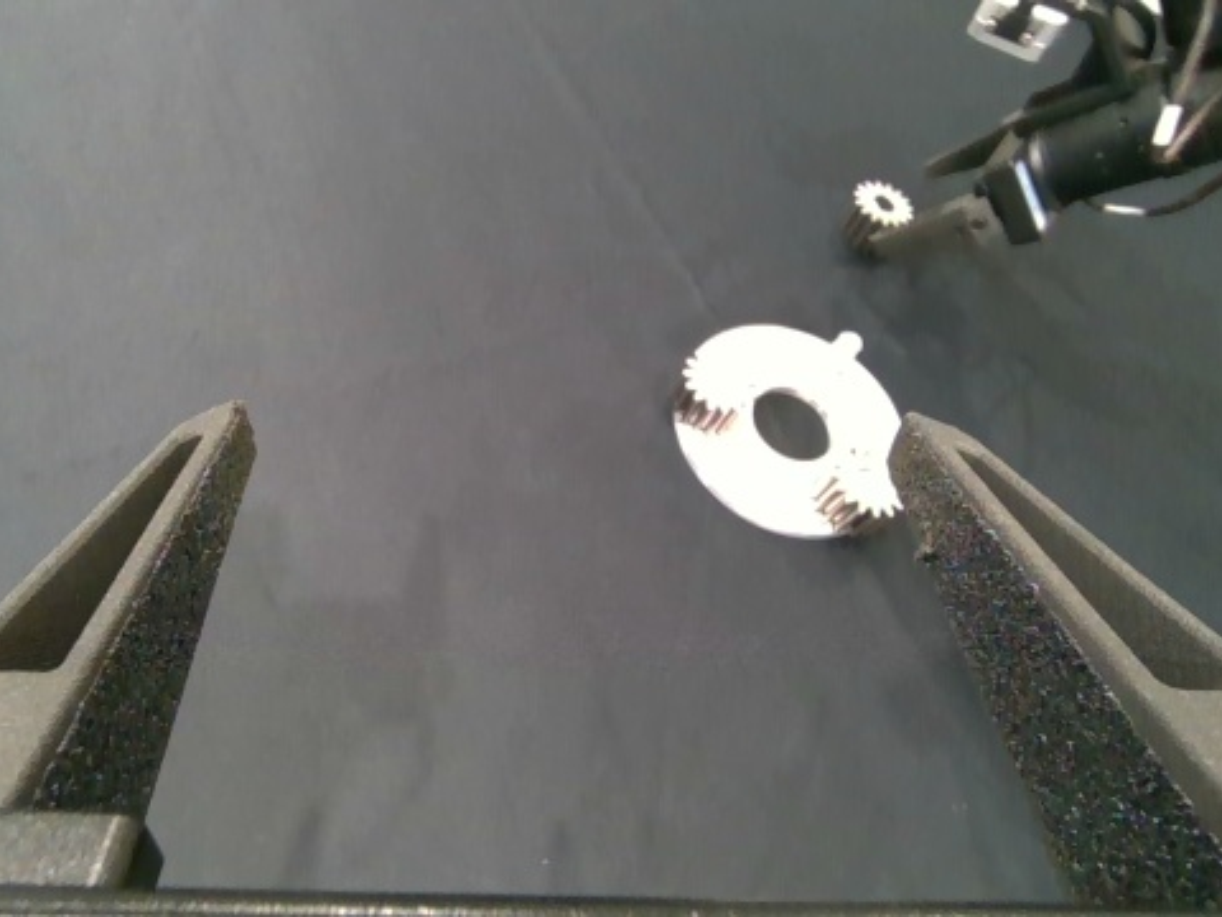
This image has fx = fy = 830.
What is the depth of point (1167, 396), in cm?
55.0
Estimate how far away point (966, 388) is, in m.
0.524
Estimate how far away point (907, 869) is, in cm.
37.4
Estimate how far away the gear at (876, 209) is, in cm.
54.1
